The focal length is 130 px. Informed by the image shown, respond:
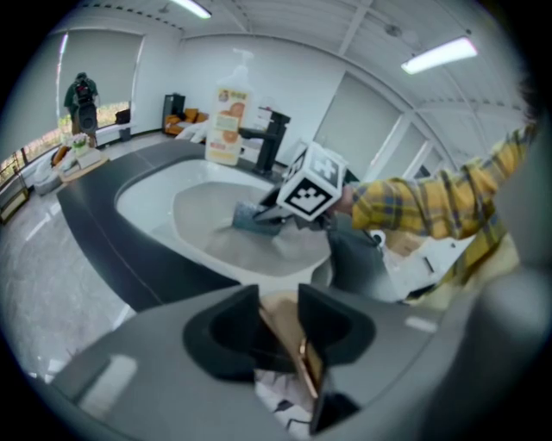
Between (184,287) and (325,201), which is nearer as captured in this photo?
(184,287)

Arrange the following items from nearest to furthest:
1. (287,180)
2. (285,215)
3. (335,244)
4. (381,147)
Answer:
(287,180), (285,215), (335,244), (381,147)

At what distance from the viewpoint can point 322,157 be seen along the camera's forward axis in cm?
16.4

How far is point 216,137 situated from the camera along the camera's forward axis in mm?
288

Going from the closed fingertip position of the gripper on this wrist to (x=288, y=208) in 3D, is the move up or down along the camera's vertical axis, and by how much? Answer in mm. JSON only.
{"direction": "up", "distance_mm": 73}

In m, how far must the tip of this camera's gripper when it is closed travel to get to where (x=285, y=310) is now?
0.028

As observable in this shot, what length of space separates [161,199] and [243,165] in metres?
0.257

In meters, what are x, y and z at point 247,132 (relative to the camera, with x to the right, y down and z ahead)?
(-0.061, -0.189, 0.241)

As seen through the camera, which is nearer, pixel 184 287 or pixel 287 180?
pixel 184 287

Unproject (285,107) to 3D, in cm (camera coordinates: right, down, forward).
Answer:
(17.0, -228.4, 209.8)

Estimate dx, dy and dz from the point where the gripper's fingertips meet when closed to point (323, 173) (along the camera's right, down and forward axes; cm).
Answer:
(5.1, -11.4, 4.5)

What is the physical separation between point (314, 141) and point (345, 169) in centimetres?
89.2

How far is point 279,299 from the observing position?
110 millimetres

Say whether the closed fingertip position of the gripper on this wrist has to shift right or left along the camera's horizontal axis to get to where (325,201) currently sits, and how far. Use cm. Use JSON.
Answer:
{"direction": "right", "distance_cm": 6.0}

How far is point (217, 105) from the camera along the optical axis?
234mm

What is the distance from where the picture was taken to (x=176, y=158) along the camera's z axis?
0.990 feet

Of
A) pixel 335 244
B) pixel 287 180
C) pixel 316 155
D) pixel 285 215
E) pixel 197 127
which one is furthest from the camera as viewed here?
pixel 197 127

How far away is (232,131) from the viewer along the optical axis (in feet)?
0.935

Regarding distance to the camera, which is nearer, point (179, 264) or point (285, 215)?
point (179, 264)

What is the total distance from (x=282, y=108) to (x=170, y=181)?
2.894 m

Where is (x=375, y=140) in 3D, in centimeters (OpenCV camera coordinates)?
(217.3, -176.4, 216.1)

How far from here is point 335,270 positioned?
218 mm

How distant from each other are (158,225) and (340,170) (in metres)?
0.297

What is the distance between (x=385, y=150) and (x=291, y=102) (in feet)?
7.514

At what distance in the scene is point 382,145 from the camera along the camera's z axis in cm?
217.2

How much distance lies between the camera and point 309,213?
7.54 inches

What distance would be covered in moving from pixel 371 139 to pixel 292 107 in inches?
71.27
